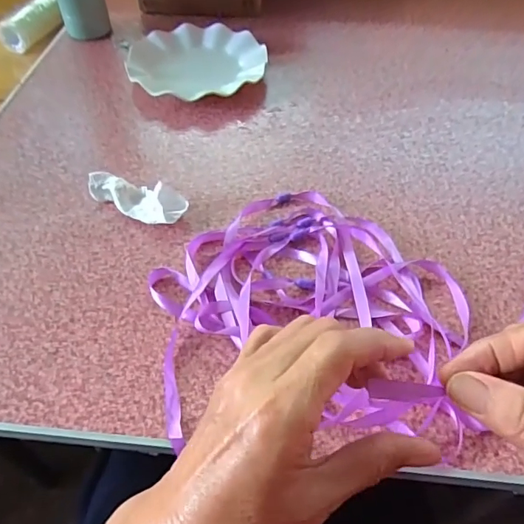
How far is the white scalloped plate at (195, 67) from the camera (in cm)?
63.9
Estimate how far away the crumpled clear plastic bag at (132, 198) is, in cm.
47.3
